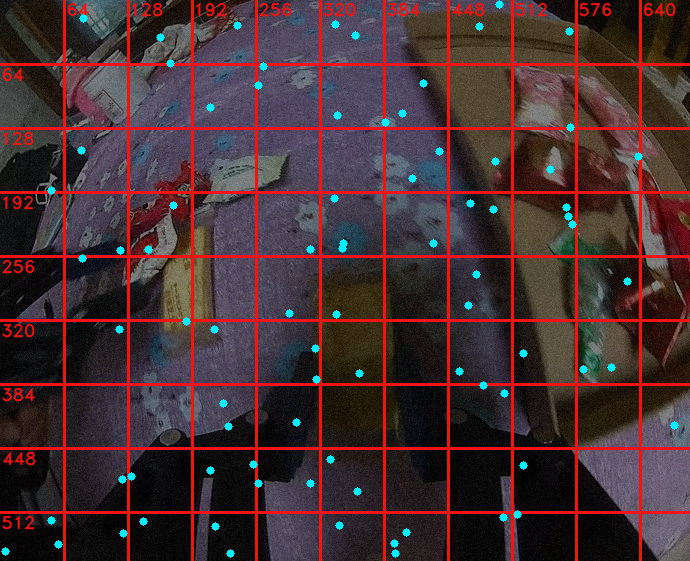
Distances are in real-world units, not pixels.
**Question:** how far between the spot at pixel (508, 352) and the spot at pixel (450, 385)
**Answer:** about 3 cm

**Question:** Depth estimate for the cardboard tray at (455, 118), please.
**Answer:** about 13 cm

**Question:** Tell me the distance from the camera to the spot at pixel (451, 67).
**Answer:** about 18 cm

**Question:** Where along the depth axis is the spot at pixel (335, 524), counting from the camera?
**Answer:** about 10 cm

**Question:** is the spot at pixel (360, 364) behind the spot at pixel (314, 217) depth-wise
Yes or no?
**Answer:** no

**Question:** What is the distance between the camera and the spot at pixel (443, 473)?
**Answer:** about 6 cm

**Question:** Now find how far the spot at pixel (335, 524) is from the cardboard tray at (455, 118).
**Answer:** about 21 cm

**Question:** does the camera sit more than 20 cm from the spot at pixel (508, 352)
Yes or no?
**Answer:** no

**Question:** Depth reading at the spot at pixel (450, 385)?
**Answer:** about 12 cm

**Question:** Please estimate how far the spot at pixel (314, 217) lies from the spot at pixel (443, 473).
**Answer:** about 14 cm

